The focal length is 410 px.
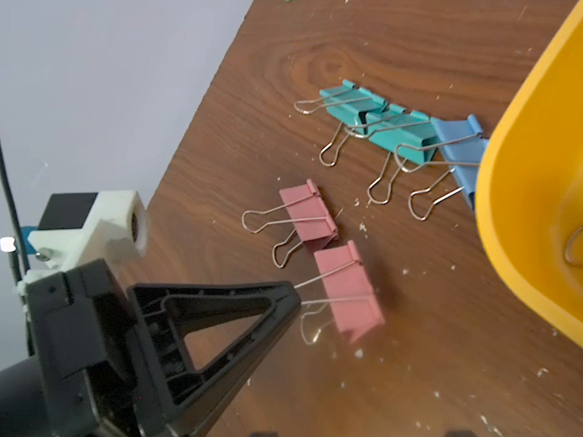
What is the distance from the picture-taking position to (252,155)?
39.5 centimetres

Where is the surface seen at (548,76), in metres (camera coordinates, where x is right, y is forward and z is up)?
(0.103, 0.154, 0.053)

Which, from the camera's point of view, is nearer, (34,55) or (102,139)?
(34,55)

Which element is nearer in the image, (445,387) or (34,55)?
(445,387)

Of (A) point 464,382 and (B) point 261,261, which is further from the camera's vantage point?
(B) point 261,261

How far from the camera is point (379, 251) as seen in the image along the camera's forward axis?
26.0cm

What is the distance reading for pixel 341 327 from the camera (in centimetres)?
24.6

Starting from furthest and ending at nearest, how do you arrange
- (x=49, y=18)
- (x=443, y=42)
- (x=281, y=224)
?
(x=49, y=18)
(x=281, y=224)
(x=443, y=42)

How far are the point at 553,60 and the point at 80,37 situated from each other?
0.458 metres

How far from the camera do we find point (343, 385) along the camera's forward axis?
9.71 inches

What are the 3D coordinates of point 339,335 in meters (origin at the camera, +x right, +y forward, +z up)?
(0.032, 0.260, -0.070)

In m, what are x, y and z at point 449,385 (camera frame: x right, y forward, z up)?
(0.082, 0.203, -0.081)

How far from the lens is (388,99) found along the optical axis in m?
0.299

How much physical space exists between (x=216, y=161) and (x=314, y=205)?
17.1 centimetres

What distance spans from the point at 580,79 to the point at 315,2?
305 millimetres

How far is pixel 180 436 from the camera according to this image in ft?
0.568

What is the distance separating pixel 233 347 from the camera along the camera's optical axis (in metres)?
0.194

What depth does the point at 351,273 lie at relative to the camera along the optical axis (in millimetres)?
254

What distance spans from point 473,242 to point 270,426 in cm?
17.2

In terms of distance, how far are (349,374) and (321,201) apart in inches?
4.59

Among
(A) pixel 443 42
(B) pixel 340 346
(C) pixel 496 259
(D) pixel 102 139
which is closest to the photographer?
(C) pixel 496 259

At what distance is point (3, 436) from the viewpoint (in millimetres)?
161

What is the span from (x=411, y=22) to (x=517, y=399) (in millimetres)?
255
